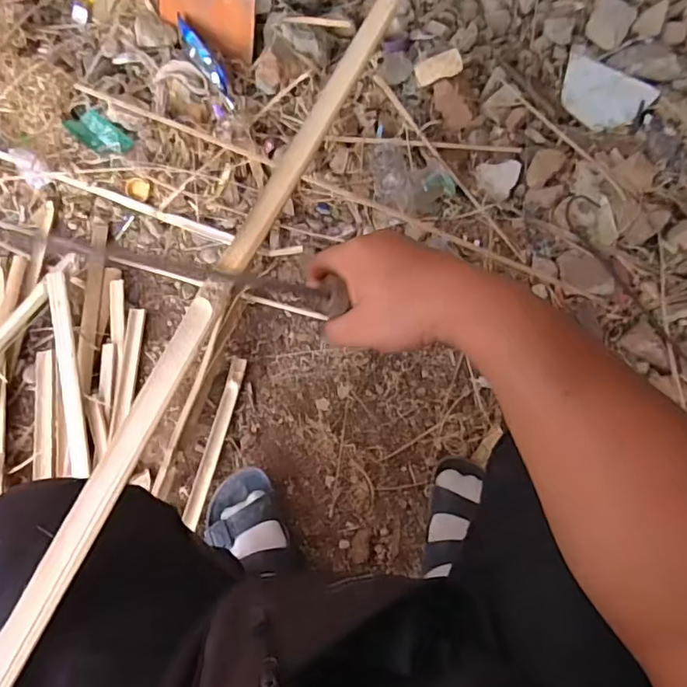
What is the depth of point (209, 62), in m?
0.880
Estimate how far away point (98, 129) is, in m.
0.891
